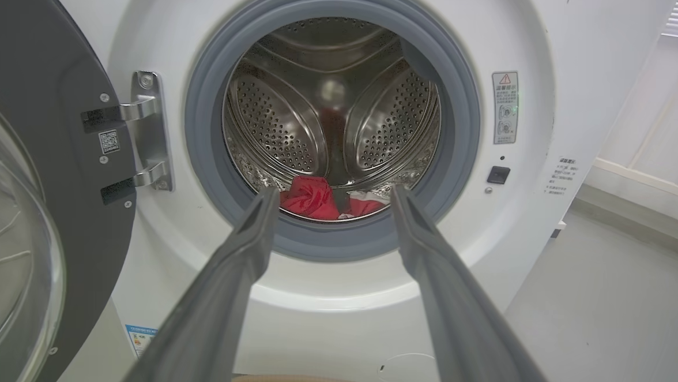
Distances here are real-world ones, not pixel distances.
Q: If I drew a straight line from the spot at (41, 100) to the spot at (199, 24), how long would it be?
A: The distance is about 14.6 cm.
Q: The spot at (165, 213) to the spot at (372, 362), how far?
A: Around 42.6 cm, point to point.
Q: Measure the straight-line distance from the spot at (459, 136) to the spot at (316, 137).
A: It comes to 45.2 cm.
Q: Taking 70 cm as the threshold, is the spot at (459, 136) beyond it from the camera?
A: No.
Q: The spot at (316, 137) is how far from the camera?
A: Roughly 72.7 cm from the viewpoint.
Q: Which sits further from the lens, the spot at (41, 100) or the spot at (199, 24)?
A: It would be the spot at (199, 24).
